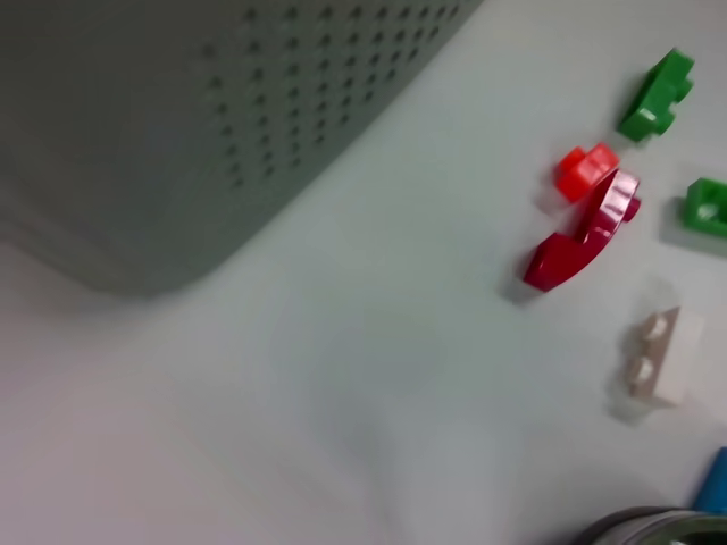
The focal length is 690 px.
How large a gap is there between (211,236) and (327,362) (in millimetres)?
60

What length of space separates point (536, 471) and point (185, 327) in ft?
0.405

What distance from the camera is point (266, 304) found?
232mm

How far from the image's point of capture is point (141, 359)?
0.225 meters

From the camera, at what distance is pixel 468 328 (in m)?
0.236

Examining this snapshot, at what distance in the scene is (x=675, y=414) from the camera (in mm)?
233

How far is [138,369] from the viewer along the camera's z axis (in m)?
0.224

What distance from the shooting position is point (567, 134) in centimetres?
25.7

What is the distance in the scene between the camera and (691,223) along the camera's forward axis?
0.245m

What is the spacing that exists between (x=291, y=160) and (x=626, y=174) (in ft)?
0.387

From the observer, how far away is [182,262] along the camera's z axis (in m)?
0.201

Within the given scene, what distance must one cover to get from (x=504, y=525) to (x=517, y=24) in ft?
0.598

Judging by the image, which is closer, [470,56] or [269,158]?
[269,158]

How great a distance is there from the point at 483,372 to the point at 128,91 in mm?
158

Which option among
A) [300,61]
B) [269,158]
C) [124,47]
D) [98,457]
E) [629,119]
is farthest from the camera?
[629,119]

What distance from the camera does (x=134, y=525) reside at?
21.3 centimetres

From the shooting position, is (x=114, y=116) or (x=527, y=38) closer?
(x=114, y=116)

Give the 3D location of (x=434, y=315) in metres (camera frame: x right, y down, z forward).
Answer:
(0.027, 0.013, 0.236)

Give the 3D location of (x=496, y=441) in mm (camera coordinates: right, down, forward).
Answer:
(46, 54, 227)

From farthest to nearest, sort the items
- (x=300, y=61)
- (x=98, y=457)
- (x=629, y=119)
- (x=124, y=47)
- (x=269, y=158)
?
(x=629, y=119) → (x=98, y=457) → (x=269, y=158) → (x=300, y=61) → (x=124, y=47)

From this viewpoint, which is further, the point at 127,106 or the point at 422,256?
the point at 422,256

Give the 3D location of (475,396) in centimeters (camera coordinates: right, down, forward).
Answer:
(3.9, 4.0, 23.0)

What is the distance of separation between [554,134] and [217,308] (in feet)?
0.451
